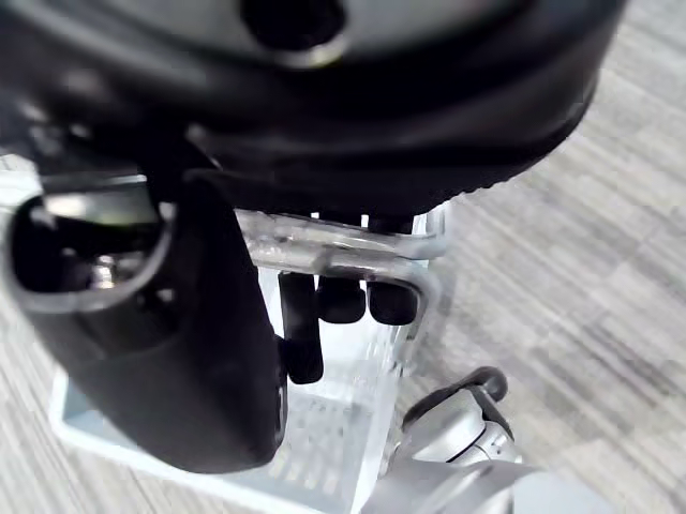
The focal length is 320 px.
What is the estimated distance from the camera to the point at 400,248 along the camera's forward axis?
0.291ft

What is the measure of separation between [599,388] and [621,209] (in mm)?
307

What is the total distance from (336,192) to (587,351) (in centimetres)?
65.0

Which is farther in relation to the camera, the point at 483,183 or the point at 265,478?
the point at 265,478

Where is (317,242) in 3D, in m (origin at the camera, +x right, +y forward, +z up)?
(-0.008, 0.088, 0.005)

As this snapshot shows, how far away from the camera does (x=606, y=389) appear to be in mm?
527

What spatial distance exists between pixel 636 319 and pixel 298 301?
2.112 feet

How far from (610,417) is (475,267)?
319 mm

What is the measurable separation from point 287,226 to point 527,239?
62.0 cm

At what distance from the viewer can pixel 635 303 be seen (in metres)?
0.53

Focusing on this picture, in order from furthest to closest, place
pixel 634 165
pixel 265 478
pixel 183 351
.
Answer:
pixel 634 165
pixel 265 478
pixel 183 351

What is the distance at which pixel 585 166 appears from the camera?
1.926 feet

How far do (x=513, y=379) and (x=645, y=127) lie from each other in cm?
50.6

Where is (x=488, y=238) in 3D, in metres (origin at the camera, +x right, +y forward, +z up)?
(0.268, 0.618, 0.044)

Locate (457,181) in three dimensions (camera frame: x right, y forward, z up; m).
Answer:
(0.021, 0.063, 0.015)

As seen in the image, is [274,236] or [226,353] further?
[274,236]

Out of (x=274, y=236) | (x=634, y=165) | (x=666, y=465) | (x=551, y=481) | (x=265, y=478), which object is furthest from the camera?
(x=634, y=165)

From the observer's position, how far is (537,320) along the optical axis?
1.874 ft

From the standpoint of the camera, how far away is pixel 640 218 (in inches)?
21.58

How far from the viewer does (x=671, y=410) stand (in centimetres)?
49.5

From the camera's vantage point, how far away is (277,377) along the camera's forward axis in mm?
96

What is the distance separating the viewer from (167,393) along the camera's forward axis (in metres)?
0.06
